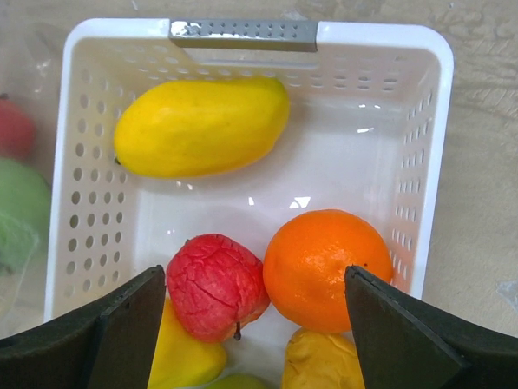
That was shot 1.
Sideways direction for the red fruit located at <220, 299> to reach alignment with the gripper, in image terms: right.
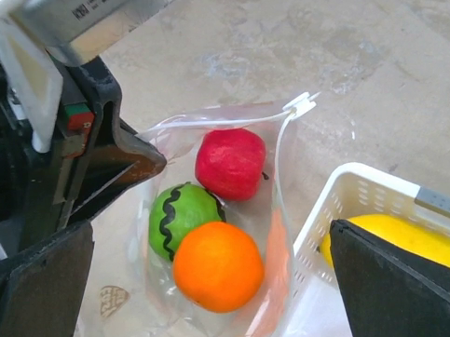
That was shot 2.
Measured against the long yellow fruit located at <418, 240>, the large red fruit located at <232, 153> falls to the left in the image.
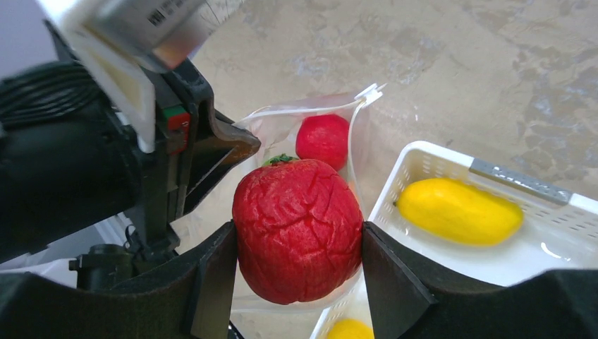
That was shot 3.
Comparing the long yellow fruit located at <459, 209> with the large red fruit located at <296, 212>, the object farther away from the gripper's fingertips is the long yellow fruit.
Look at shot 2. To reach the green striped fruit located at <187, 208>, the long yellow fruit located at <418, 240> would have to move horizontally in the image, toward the left.
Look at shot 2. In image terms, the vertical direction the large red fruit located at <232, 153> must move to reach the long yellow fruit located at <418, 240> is down.
